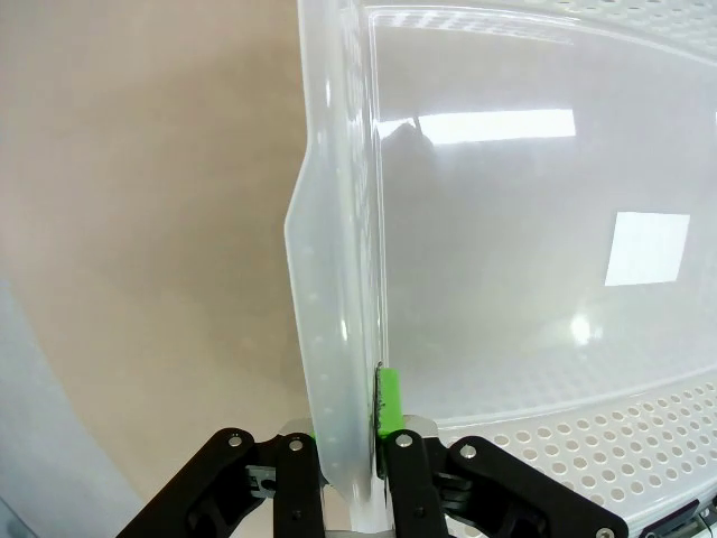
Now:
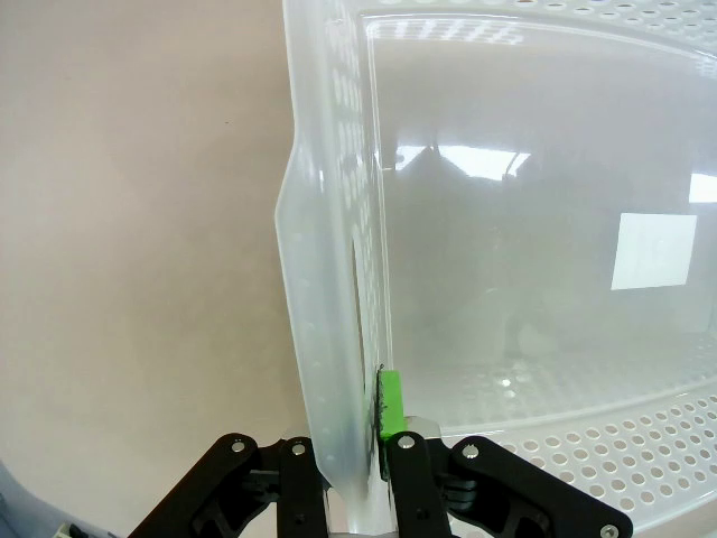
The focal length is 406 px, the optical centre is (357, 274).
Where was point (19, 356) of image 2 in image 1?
hidden
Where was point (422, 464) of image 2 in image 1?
on the gripper
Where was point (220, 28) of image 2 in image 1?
out of view
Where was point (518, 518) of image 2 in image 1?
on the gripper
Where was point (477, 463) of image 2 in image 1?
on the gripper
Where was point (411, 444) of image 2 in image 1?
on the gripper
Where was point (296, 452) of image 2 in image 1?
on the gripper
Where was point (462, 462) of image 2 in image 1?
on the gripper
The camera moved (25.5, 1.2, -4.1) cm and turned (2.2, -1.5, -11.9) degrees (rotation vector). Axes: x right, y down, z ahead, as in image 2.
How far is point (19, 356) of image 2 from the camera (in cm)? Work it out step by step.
Match in image 1: hidden, so can't triangulate
Depth ≈ 22.6 cm
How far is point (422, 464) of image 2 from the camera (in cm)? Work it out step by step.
Match in image 1: it moves with the camera, so can't triangulate
Depth ≈ 9.1 cm
